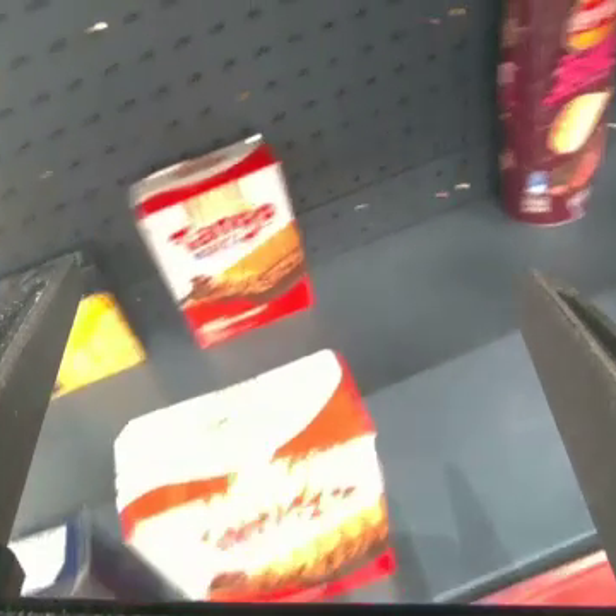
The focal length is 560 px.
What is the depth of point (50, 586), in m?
0.223
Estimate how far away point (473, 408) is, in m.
0.359
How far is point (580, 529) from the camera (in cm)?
29.2
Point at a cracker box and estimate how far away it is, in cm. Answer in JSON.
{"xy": [211, 204], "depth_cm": 37.1}
